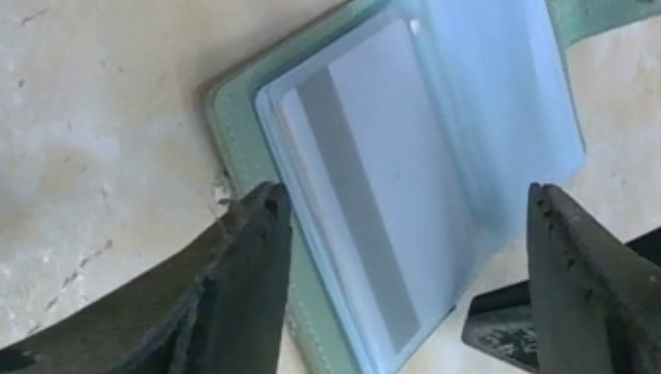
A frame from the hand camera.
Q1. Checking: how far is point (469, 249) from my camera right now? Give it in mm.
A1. about 268mm

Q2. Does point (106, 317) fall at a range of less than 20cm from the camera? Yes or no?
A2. yes

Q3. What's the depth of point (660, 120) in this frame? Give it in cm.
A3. about 39.4cm

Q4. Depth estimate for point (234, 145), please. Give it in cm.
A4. about 20.7cm

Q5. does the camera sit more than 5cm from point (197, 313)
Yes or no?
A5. yes

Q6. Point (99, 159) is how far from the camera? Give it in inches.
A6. about 7.3in

